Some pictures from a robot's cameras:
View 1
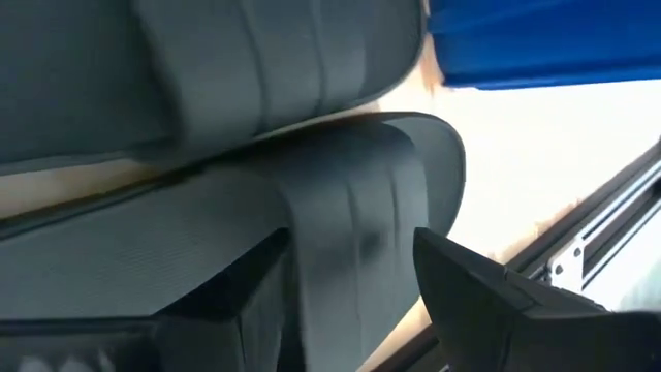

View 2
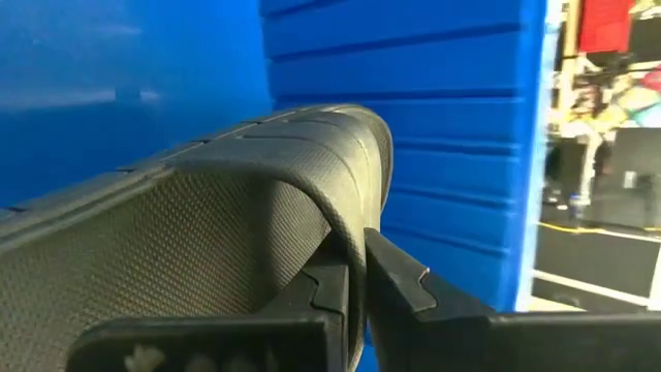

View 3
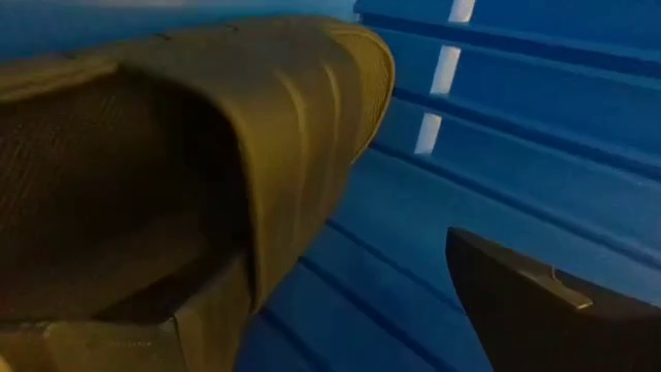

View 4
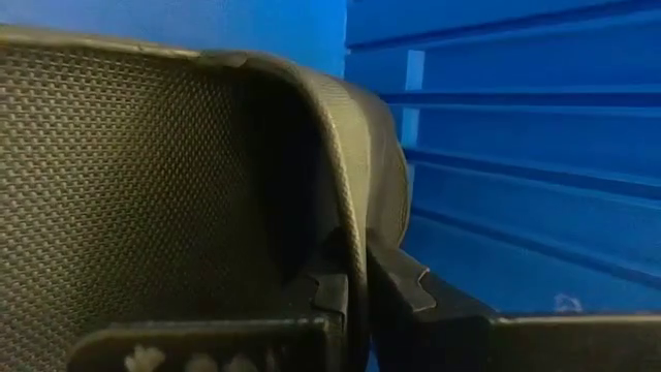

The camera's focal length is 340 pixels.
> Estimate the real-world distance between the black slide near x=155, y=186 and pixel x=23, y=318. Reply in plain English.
5.5 centimetres
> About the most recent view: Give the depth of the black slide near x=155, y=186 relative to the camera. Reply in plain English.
I'd say 12.1 centimetres.
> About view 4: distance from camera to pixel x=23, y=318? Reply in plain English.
About 10.3 centimetres from the camera.
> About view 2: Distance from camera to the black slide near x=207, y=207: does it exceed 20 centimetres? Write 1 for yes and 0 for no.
0
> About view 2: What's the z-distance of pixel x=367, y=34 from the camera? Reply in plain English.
I'd estimate 21.1 centimetres.
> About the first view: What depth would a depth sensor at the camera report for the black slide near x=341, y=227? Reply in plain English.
Close to 11.2 centimetres.
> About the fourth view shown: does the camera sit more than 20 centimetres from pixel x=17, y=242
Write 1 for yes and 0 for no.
0
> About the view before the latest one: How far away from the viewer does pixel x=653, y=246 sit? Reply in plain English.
Depth: 11.9 centimetres.
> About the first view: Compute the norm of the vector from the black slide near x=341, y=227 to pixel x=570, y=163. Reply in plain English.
roughly 26.8 centimetres
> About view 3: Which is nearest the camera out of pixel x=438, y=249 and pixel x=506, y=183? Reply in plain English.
Pixel x=506, y=183 sits closer.
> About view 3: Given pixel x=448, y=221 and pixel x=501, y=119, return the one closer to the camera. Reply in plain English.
It's pixel x=501, y=119.
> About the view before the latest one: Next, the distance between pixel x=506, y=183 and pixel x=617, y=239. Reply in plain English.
Roughly 4.3 centimetres.
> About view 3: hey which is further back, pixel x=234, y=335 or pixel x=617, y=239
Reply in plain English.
Pixel x=617, y=239 lies farther out.
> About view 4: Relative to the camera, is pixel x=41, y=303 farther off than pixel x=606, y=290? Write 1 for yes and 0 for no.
0
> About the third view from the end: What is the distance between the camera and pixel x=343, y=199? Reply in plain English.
Roughly 8.7 centimetres.
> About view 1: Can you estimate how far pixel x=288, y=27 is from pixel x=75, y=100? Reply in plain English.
approx 7.0 centimetres
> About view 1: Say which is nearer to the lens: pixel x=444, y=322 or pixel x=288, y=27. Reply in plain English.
That's pixel x=444, y=322.
